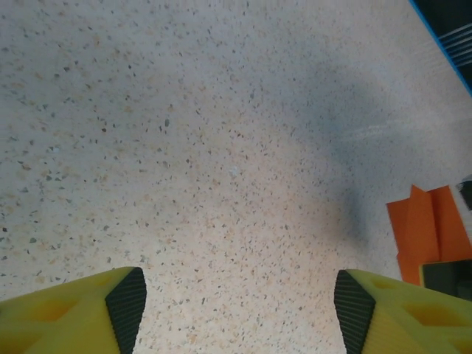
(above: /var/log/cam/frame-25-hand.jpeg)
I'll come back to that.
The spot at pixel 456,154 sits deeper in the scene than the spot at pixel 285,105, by 30.1 cm.
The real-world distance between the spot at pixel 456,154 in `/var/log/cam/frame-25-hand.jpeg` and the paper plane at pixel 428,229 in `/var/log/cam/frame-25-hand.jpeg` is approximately 42.9 cm.
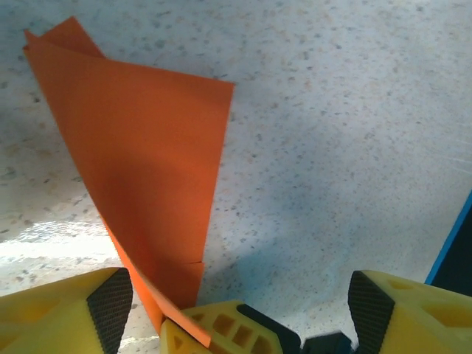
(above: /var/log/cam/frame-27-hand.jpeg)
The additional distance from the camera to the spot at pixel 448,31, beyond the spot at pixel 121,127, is 13.5 cm.
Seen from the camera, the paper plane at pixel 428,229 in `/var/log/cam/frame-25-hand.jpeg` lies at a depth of 25.2 cm.
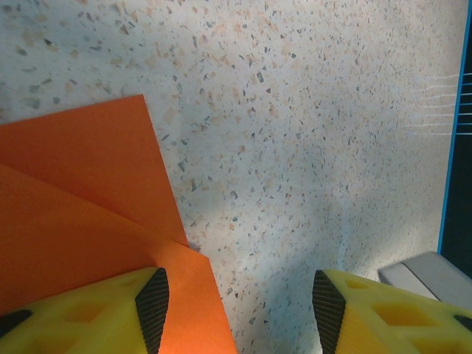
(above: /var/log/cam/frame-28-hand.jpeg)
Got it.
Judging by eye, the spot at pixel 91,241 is 7.6 cm from the camera.
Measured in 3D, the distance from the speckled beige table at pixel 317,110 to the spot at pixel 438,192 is 40.6 cm.
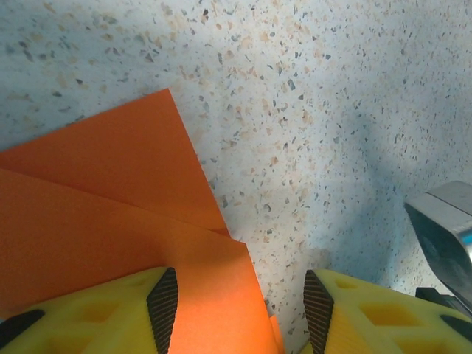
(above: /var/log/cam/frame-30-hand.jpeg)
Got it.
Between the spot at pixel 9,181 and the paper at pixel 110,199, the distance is 2.3 cm.
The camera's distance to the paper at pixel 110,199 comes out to 7.8 cm.
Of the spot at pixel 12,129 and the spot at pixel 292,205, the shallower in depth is the spot at pixel 12,129.
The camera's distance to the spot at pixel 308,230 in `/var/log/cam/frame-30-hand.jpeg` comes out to 13.6 cm.
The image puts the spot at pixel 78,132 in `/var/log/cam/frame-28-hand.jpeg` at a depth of 7.3 cm.
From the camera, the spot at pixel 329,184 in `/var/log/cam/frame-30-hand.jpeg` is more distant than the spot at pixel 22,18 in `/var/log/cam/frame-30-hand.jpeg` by 7.6 cm.
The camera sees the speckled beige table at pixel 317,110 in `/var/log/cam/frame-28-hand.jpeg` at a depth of 16.1 cm.
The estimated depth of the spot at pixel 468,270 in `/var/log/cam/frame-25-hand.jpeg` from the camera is 20.2 cm.
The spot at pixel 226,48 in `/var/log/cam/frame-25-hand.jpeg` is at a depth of 23.4 cm.
